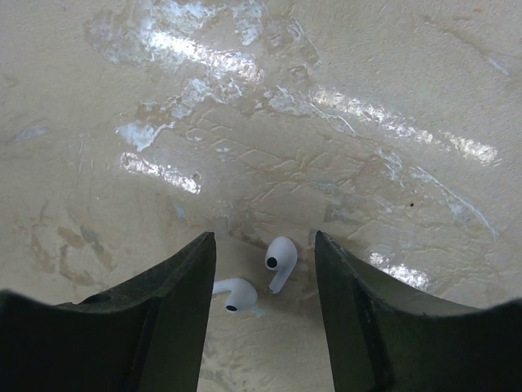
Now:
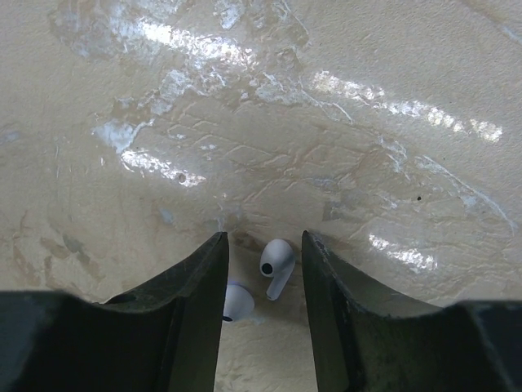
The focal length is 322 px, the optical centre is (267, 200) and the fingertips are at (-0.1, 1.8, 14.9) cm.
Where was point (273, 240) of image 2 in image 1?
[278, 237]
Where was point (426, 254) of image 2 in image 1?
[416, 256]
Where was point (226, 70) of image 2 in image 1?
[243, 82]
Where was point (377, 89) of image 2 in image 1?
[377, 105]
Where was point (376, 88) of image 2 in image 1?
[377, 105]
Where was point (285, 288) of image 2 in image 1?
[286, 283]
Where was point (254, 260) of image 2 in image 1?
[258, 256]
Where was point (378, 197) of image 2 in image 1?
[375, 202]
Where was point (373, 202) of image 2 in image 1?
[370, 207]
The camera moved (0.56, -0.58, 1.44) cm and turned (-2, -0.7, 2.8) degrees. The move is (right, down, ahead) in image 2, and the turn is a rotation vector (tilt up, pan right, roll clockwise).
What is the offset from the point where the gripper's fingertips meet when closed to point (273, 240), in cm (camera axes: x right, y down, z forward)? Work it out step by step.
In image 1: (278, 237)
Lens distortion: small
Corrected for the turn = (278, 237) rotated by (2, 0.7, -2.8) degrees = (283, 225)
Disparity in y = 225 - 240 = -15 px
Pixels from centre = 225 - 200 = 25 px
Depth = (focal length · move down - pixels from centre · move ahead) / disparity = (322 · (-0.58) - 25 · 1.44) / (-15) = (-186.76 - 36) / (-15) = -222.76 / (-15) = 14.9 cm
Right of the camera = (x - centre x) · depth / focal length = (273 - 267) · 14.9 / 322 = 0.3 cm
Down from the camera = (y - centre y) · depth / focal length = (240 - 200) · 14.9 / 322 = 1.9 cm
From the fingertips = (right, down, depth) - fingertips = (0.3, 1.9, 14.9) - (-0.1, 1.8, 14.9) = (0.4, 0.1, 0.0) cm
Between the fingers? yes
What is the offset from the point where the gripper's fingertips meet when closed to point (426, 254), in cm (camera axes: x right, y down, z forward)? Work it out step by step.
In image 1: (416, 256)
Lens distortion: small
Corrected for the turn = (416, 256) rotated by (2, 0.7, -2.8) degrees = (422, 237)
Disparity in y = 237 - 254 = -17 px
Pixels from centre = 237 - 200 = 37 px
Depth = (focal length · move down - pixels from centre · move ahead) / disparity = (322 · (-0.58) - 37 · 1.44) / (-17) = (-186.76 - 53.28) / (-17) = -240.04 / (-17) = 14.1 cm
Right of the camera = (x - centre x) · depth / focal length = (426 - 267) · 14.1 / 322 = 7.0 cm
Down from the camera = (y - centre y) · depth / focal length = (254 - 200) · 14.1 / 322 = 2.4 cm
From the fingertips = (right, down, depth) - fingertips = (7.0, 2.4, 14.1) - (-0.1, 1.8, 14.9) = (7.1, 0.6, -0.8) cm
Between the fingers? no
